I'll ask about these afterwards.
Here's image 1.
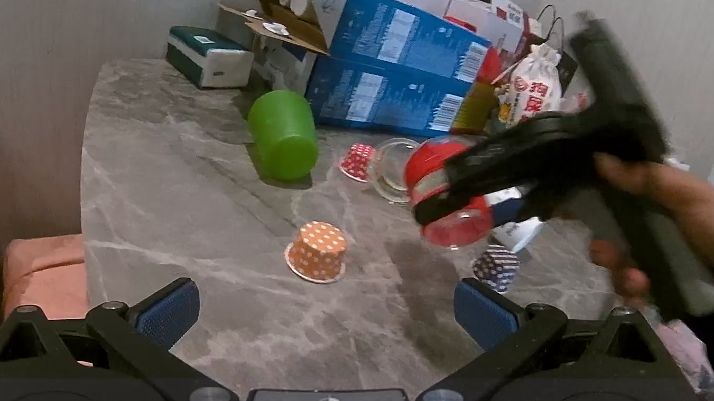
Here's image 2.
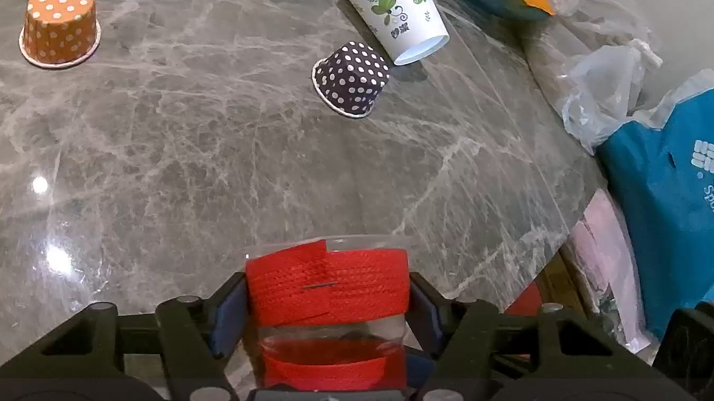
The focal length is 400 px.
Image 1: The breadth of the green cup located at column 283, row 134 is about 6.4cm.
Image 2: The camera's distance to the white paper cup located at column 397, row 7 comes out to 27.0cm.
